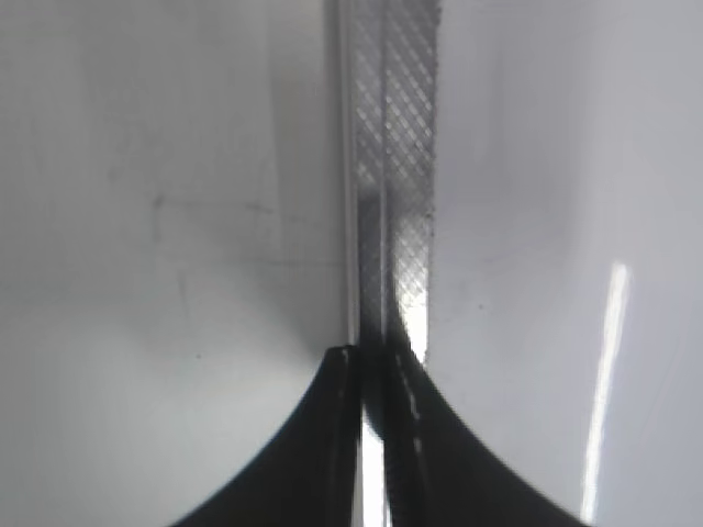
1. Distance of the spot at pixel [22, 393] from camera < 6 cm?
no
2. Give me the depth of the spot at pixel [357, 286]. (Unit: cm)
11.6 cm
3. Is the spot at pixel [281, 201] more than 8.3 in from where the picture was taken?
no
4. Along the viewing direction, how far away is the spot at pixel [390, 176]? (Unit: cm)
11.0 cm
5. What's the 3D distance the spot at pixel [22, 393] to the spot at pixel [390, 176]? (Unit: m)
0.091 m
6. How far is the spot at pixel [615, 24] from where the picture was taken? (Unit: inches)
4.2 in
